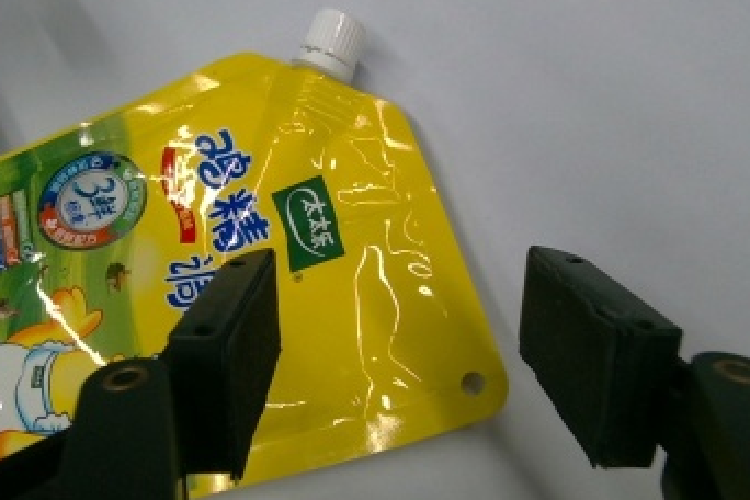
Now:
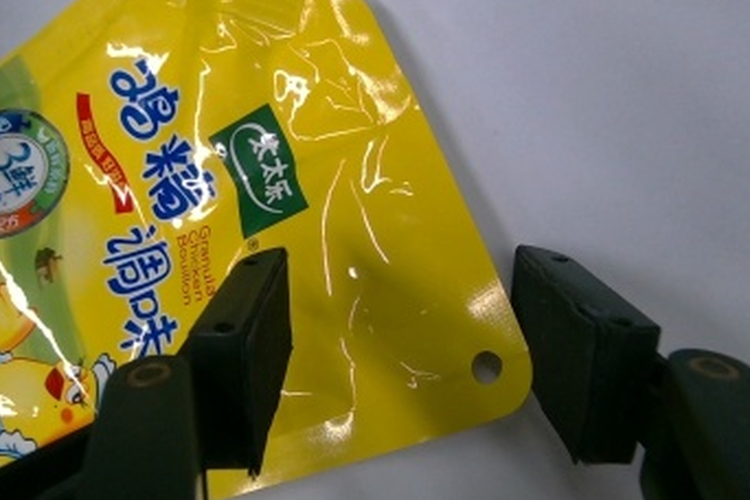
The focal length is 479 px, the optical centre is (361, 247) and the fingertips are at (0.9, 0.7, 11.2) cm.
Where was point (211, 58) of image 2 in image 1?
[283, 136]
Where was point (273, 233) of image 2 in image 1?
[314, 271]
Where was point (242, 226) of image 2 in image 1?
[289, 263]
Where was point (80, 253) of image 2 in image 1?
[145, 270]
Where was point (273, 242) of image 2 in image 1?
[313, 277]
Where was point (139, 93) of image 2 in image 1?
[217, 153]
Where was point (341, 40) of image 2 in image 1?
[383, 139]
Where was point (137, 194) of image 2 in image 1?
[201, 229]
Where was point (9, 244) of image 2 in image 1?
[86, 256]
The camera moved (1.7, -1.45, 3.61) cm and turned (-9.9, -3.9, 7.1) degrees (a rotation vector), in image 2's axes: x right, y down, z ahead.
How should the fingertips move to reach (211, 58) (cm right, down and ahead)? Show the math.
In image 1: (283, 136)
Lens distortion: small
Without the rotation = (283, 136) rotated by (9.9, 3.9, -7.1) degrees = (294, 55)
Disparity in x = 294 − 211 = 83 px
Pixels from centre = 294 − 361 = -67 px
Depth = (focal length × move right − pixels from centre × move ahead) ÷ disparity = (479 × 1.7 − (-67) × 3.61) ÷ 83 = (814.3 − (-241.87)) ÷ 83 = 1056.17 ÷ 83 = 12.7 cm
Right of the camera = (x − centre x) × depth ÷ focal length = (211 − 361) × 12.7 ÷ 479 = -4.0 cm
Down from the camera = (y − centre y) × depth ÷ focal length = (58 − 247) × 12.7 ÷ 479 = -5.0 cm
From the fingertips = (right, down, depth) − fingertips = (-4.0, -5.0, 12.7) − (0.9, 0.7, 11.2) = (-4.9, -5.7, 1.5) cm
Between the fingers? no
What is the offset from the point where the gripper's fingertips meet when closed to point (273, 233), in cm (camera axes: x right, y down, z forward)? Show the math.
In image 1: (314, 271)
Lens distortion: small
Without the rotation = (314, 271) rotated by (9.9, 3.9, -7.1) degrees = (345, 192)
Disparity in x = 345 − 273 = 72 px
Pixels from centre = 345 − 361 = -16 px
Depth = (focal length × move right − pixels from centre × move ahead) ÷ disparity = (479 × 1.7 − (-16) × 3.61) ÷ 72 = (814.3 − (-57.76)) ÷ 72 = 872.06 ÷ 72 = 12.1 cm
Right of the camera = (x − centre x) × depth ÷ focal length = (273 − 361) × 12.1 ÷ 479 = -2.2 cm
Down from the camera = (y − centre y) × depth ÷ focal length = (233 − 247) × 12.1 ÷ 479 = -0.4 cm
From the fingertips = (right, down, depth) − fingertips = (-2.2, -0.4, 12.1) − (0.9, 0.7, 11.2) = (-3.1, -1.1, 0.9) cm
Between the fingers? maybe
